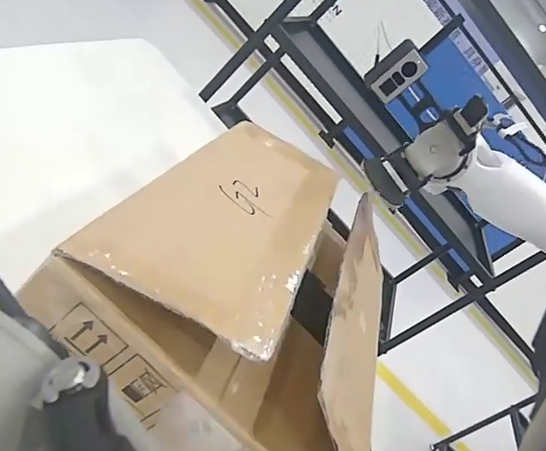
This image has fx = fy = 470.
Depth-wise, the surface at (174, 18) exceeds the surface at (121, 127) by 1.941 m.
Looking through the camera, the surface at (543, 221) is about 0.582 m away.
Ranking the surface at (430, 58) and the surface at (28, 335) by depth, the farther comes out as the surface at (430, 58).
